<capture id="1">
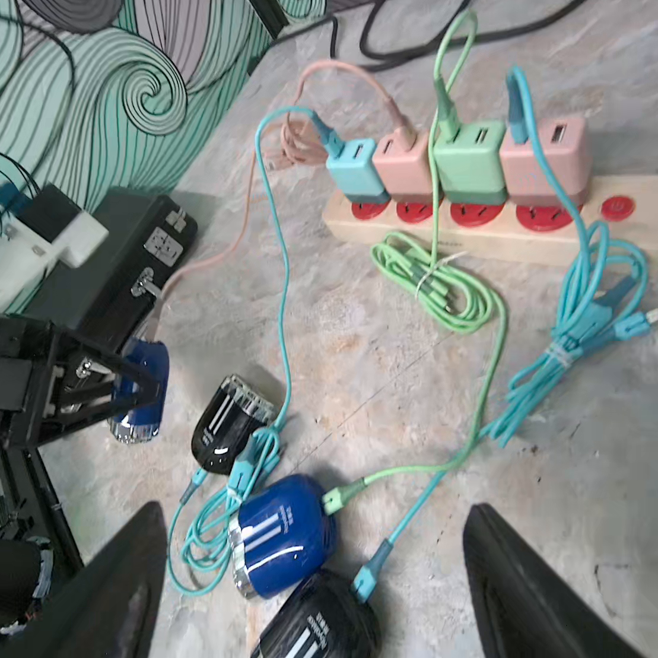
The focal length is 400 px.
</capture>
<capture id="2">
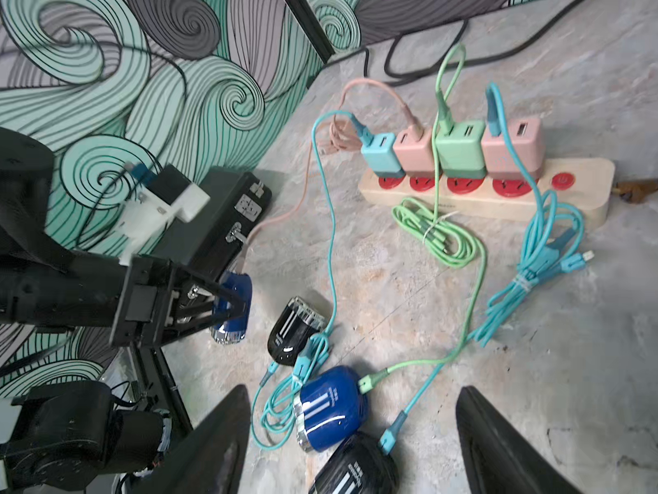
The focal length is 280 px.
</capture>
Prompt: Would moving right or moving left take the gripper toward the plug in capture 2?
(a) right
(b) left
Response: (a)

